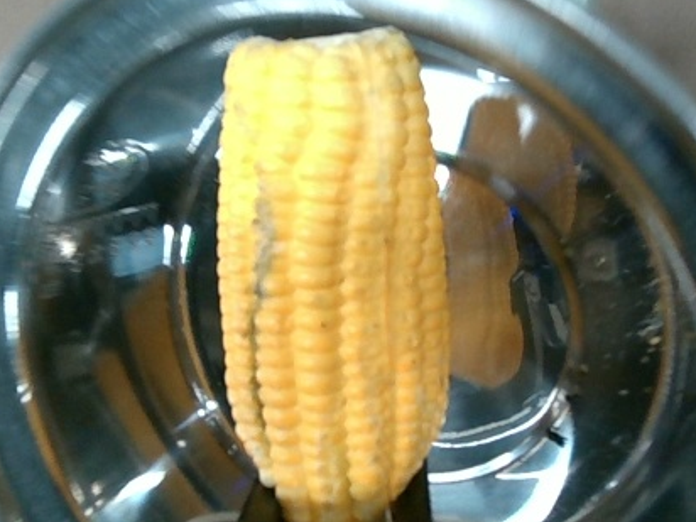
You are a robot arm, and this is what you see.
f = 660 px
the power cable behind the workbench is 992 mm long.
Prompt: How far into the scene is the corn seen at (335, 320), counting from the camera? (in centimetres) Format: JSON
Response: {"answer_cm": 12.8}

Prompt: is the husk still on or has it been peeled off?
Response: peeled off

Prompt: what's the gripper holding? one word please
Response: corn

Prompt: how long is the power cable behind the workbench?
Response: the power cable is 992 mm long.

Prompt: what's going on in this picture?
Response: a yellow ear of corn is held up close to the camera over a shiny, reflective round metal bowl or pan.

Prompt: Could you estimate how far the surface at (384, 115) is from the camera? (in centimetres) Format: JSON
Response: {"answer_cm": 12.3}

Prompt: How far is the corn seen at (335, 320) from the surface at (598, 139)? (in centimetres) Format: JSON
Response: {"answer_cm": 8.5}

